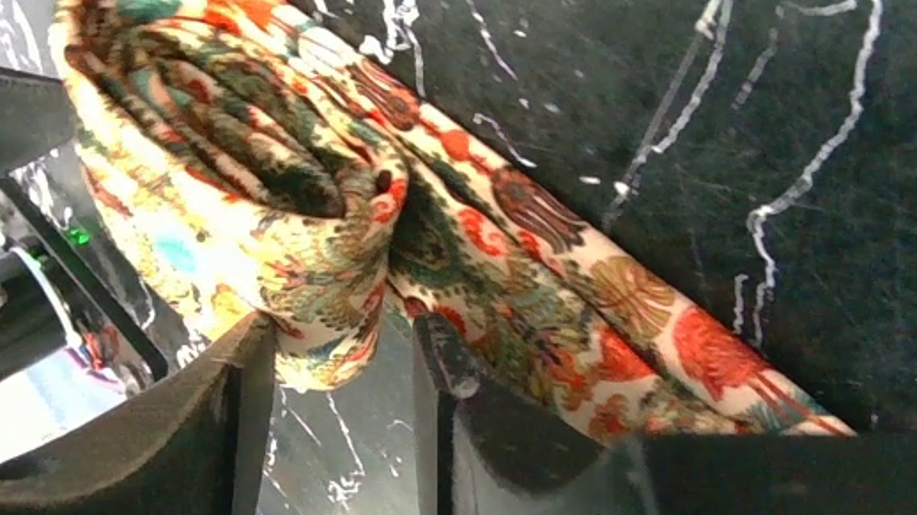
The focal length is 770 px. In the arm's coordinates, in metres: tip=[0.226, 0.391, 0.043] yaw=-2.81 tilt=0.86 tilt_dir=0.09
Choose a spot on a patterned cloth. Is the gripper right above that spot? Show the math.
Patterned cloth: pixel (301, 200)
Going straight down, the gripper lands at: (337, 326)
Gap right in the image ≈ -0.014 m
Gap up in the image ≈ 0.021 m
Image right, in the arm's axes = (cos(yaw), sin(yaw)) = (cos(-2.81), sin(-2.81)) = (-0.946, -0.326)
Image up, in the arm's axes = (-sin(yaw), cos(yaw)) = (0.326, -0.946)
Move = gap right × image right + gap up × image up = -0.014 × (-0.946, -0.326) + 0.021 × (0.326, -0.946) = (0.020, -0.015) m
New position = tip + move = (0.226, 0.391) + (0.020, -0.015) = (0.246, 0.376) m
Distance to move = √(0.020² + (-0.015)²) = 0.025 m
Lined up (within 0.02 m)? 0.025 ≥ 0.02, so no
